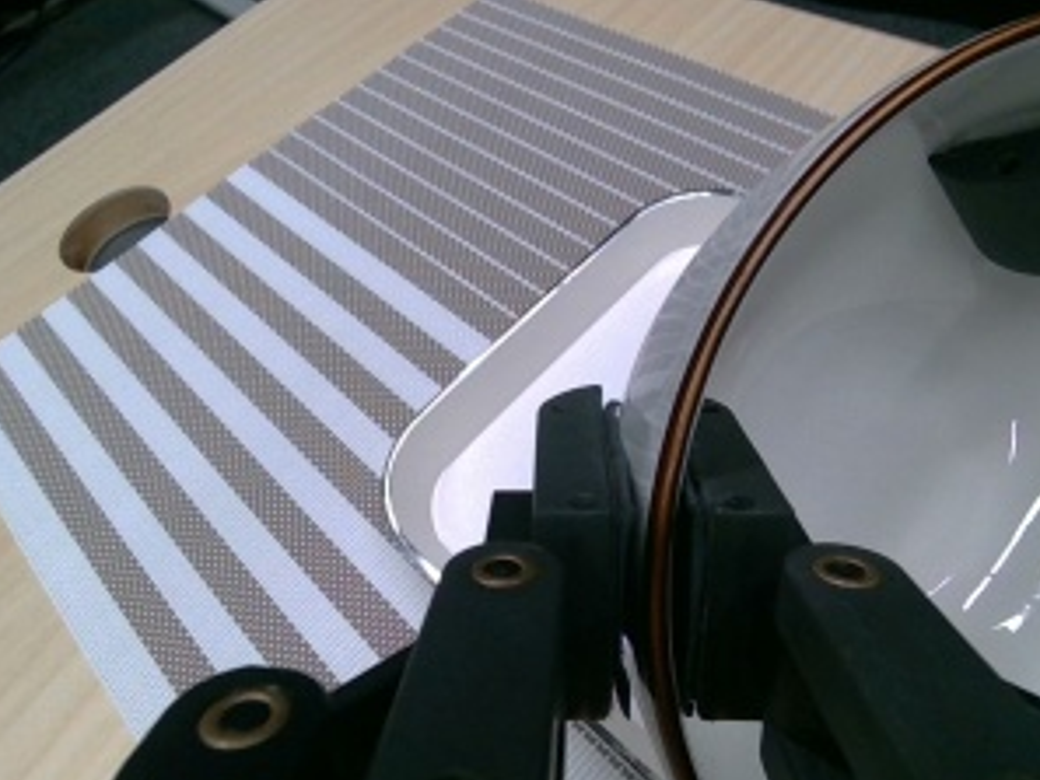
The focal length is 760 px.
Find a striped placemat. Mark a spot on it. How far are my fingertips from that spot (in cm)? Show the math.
Where the fingertips would meet: pixel (628, 467), depth ~ 11.4 cm
Striped placemat: pixel (180, 424), depth ~ 25.5 cm
Ahead = object depth - fingertip depth = 25.5 - 11.4 = 14.1 cm
Right of the fingertips ~ -13.9 cm
Down from the fingertips ~ -0.5 cm
Straight-line distance = sqrt(ahead**2 + right**2 + down**2) = sqrt(14.1**2 + (-13.9)**2 + (-0.5)**2) = 19.8 cm
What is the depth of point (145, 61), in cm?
161.1
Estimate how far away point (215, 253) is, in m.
0.298
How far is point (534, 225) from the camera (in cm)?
27.6
